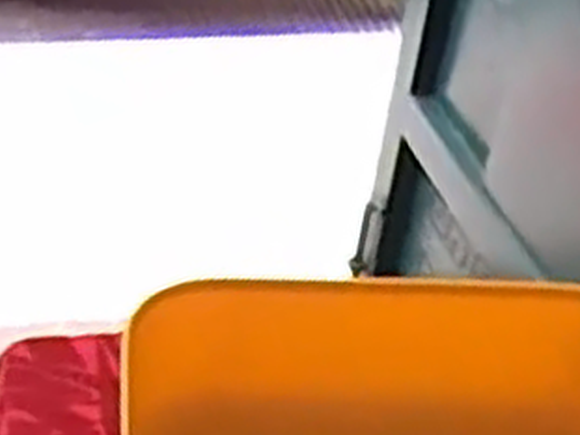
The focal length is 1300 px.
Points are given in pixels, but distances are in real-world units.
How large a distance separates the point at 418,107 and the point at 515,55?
0.153m

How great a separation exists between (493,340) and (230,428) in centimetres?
10.0

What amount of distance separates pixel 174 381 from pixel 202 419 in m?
0.017

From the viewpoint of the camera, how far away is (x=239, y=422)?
46.9 centimetres

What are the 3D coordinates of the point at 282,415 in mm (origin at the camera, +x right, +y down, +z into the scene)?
(-3, 72, 472)

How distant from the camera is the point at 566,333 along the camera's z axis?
0.474 metres

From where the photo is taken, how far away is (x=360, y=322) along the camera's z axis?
469mm

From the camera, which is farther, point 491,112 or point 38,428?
point 491,112

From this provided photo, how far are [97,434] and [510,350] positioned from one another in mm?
152

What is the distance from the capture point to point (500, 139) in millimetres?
1286

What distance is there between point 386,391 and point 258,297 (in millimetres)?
61

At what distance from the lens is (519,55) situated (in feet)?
4.132

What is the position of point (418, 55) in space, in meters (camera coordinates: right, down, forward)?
(0.131, -0.166, 1.378)

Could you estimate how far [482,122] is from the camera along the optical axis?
132.3 cm

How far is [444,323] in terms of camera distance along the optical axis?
18.63 inches

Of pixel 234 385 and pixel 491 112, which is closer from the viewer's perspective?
pixel 234 385

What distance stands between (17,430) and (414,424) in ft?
0.482

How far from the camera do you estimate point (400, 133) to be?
1424mm

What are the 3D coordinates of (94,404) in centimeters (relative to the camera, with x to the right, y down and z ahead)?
(-7.3, 7.0, 48.3)

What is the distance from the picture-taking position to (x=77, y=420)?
0.478 meters
